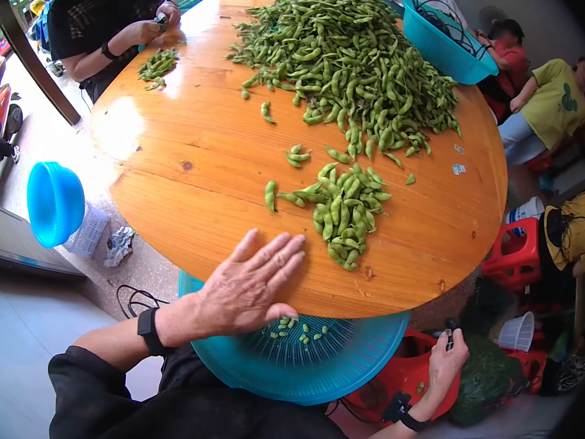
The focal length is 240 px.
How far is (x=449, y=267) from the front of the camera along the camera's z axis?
1.185ft

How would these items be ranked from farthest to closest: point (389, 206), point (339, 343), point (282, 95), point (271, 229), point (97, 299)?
1. point (97, 299)
2. point (339, 343)
3. point (282, 95)
4. point (389, 206)
5. point (271, 229)

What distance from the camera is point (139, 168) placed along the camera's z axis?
0.332 m

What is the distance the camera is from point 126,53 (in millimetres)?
494

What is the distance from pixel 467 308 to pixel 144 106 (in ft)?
6.335

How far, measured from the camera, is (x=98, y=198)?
100.3 centimetres

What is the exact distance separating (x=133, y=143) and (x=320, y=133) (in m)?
0.346

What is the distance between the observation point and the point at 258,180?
0.354 meters

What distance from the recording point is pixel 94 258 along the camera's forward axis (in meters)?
0.892

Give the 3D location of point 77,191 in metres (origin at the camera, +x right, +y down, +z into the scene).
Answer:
(-0.935, -0.112, 0.695)

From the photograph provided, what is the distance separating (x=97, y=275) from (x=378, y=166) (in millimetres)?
1330

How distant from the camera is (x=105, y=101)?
0.365m

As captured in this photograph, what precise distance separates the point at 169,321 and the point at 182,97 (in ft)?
1.321

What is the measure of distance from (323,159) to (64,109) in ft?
7.270

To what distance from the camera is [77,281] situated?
85.5 centimetres

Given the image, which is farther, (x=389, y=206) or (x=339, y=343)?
(x=339, y=343)

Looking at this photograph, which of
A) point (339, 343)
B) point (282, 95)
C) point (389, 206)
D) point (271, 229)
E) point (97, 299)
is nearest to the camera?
point (271, 229)

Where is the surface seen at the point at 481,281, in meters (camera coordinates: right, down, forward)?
(1.411, 0.468, 1.268)

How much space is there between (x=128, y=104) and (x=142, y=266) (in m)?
0.841

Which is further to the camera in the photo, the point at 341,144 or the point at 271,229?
the point at 341,144

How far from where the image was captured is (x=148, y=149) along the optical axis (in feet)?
1.120

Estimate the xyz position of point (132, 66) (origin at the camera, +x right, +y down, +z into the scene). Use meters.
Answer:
(-0.406, -0.398, 0.403)

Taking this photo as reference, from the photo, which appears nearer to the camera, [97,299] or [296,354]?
[296,354]
